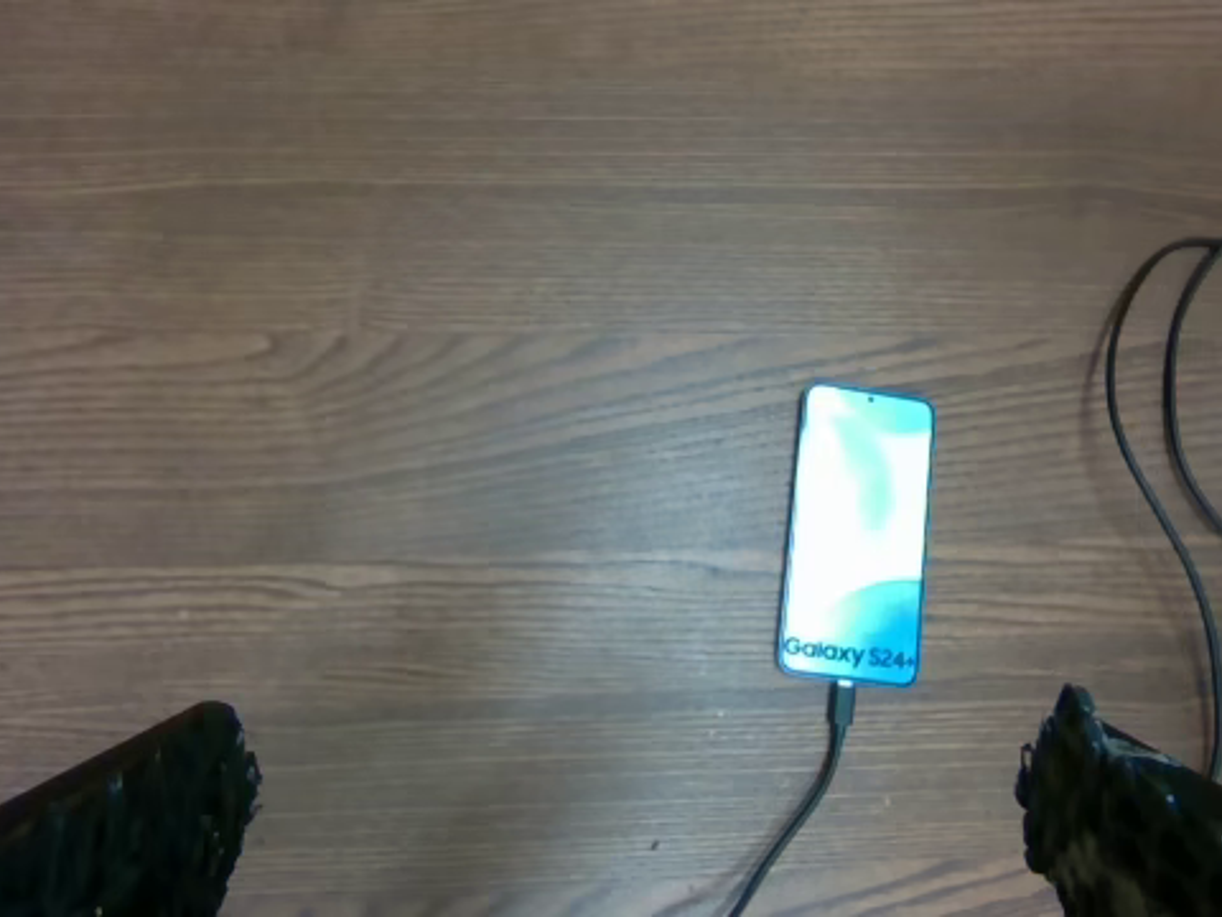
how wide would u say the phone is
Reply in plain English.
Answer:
It's about 2.9 inches across.
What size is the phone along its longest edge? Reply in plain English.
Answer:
Roughly 6.2 inches.
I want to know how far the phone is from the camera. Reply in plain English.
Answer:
Somewhere near 17.6 inches.
